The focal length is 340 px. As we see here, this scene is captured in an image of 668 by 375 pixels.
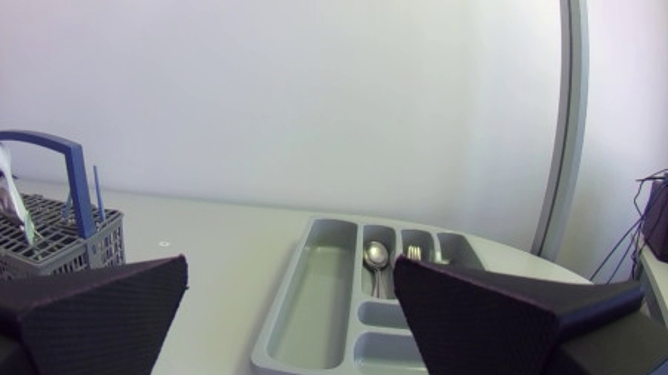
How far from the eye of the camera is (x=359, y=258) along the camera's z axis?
0.454m

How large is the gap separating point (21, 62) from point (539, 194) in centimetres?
162.6

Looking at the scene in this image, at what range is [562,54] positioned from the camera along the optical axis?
57.1 cm

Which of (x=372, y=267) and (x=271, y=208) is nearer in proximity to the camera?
(x=372, y=267)

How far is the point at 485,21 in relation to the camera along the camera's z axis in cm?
74.4

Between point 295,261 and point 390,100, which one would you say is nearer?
point 295,261

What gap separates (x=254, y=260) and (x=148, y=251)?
0.177m

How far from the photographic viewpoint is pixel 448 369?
7.2cm

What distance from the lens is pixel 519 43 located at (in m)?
0.765

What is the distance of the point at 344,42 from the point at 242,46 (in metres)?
0.239

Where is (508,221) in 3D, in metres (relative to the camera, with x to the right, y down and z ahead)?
(0.510, 0.100, 0.883)

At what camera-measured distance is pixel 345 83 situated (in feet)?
2.490

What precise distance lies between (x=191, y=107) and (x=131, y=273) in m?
0.764

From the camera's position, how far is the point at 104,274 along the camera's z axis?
0.195ft

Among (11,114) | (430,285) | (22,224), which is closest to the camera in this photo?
(430,285)

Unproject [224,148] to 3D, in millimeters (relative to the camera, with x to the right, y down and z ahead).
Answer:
(-260, -92, 770)

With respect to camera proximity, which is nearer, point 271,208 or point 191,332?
point 191,332

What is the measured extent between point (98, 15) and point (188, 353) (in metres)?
0.864

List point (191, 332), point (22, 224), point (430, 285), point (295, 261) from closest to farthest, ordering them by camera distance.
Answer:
point (430, 285) < point (22, 224) < point (191, 332) < point (295, 261)

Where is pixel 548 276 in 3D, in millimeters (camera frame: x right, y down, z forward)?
(418, 170, 538)

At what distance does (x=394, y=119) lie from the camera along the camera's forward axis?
0.789 meters

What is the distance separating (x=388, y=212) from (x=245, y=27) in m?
0.571

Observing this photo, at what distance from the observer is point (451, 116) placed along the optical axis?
2.619 feet
